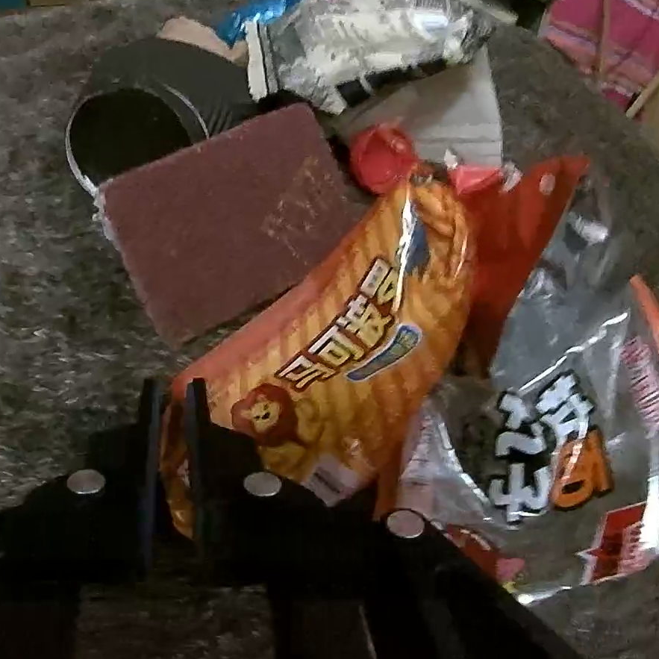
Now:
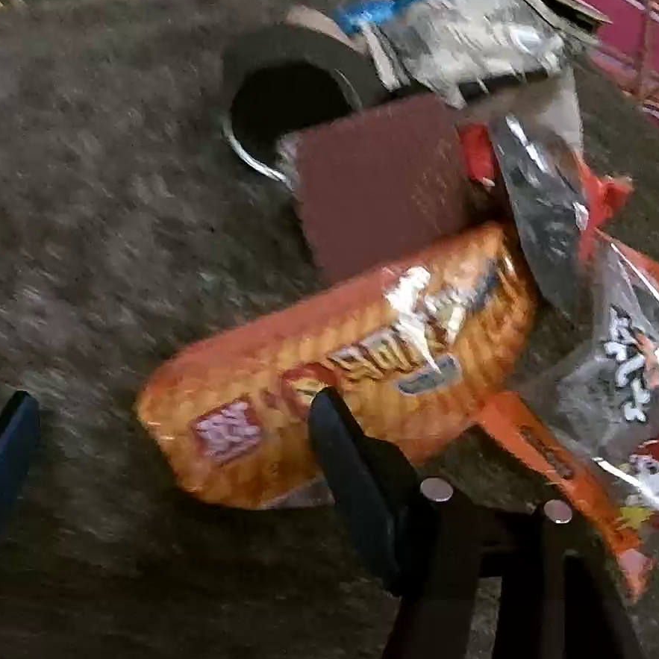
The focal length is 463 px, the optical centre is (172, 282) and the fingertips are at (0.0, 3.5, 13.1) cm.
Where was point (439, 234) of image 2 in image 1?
[304, 264]
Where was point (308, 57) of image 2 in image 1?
[138, 83]
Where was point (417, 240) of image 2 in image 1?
[274, 278]
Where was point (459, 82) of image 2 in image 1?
[338, 84]
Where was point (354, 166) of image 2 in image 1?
[180, 206]
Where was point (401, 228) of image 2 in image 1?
[250, 267]
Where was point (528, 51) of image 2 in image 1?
[430, 39]
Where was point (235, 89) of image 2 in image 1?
[70, 125]
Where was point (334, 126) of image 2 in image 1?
[156, 164]
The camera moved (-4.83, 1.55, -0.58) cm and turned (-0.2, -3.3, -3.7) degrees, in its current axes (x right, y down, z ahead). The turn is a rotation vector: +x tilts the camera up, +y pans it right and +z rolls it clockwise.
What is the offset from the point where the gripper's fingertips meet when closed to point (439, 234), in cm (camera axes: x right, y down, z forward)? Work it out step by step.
Match in image 1: (304, 264)
Lens distortion: too large to triangulate
Estimated depth ≈ 15.6 cm
Right of the camera ≈ 10.3 cm
Down from the camera ≈ -1.8 cm
From the fingertips = (right, down, depth) - fingertips = (10.3, -1.8, 15.6) - (0.0, 3.5, 13.1) = (10.3, -5.3, 2.5) cm
Between the fingers? no
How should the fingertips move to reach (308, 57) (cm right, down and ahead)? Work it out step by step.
Match in image 1: (138, 83)
Lens distortion: too large to triangulate
Estimated depth ≈ 15.5 cm
Right of the camera ≈ 5.2 cm
Down from the camera ≈ -8.5 cm
From the fingertips = (right, down, depth) - fingertips = (5.2, -8.5, 15.5) - (0.0, 3.5, 13.1) = (5.2, -12.0, 2.4) cm
Between the fingers? no
